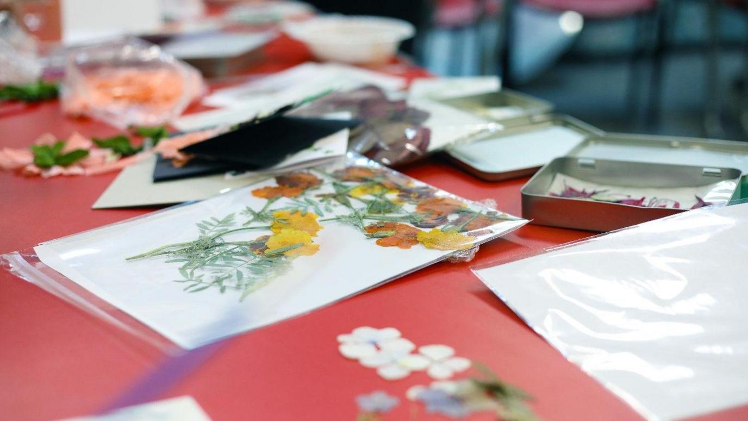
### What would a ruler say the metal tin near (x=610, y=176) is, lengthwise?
Roughly 12.7 cm

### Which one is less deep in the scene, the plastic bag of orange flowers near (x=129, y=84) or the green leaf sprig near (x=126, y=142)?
The green leaf sprig

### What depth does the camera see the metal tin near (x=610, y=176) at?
Roughly 63.0 cm

